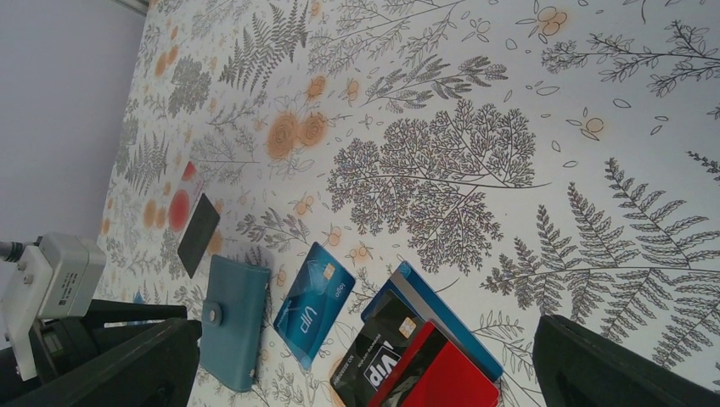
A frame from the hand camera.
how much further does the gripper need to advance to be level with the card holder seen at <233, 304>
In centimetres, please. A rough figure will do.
18 centimetres
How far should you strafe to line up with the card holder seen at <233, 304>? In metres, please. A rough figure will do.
left by 0.12 metres
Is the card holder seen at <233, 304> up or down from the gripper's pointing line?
down
